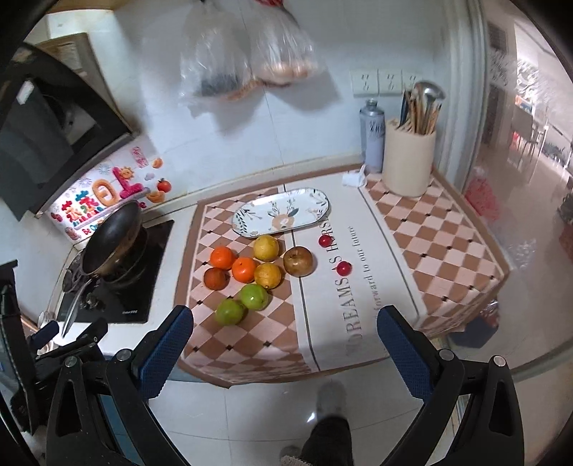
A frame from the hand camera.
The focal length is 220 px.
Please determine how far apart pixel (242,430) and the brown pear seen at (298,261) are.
Estimated: 40.8 in.

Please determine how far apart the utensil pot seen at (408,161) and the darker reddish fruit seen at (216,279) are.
Estimated: 22.5 in.

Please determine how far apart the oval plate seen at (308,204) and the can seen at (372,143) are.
Estimated: 11.2 in.

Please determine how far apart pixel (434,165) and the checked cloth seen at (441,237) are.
Estimated: 14.9 in.

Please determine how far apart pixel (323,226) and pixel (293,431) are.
Estimated: 39.4 in.

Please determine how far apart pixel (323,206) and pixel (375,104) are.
Estimated: 14.0 in.

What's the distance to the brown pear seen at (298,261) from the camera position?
Roughly 18.0 in.

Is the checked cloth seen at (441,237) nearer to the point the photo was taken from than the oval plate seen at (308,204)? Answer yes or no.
yes

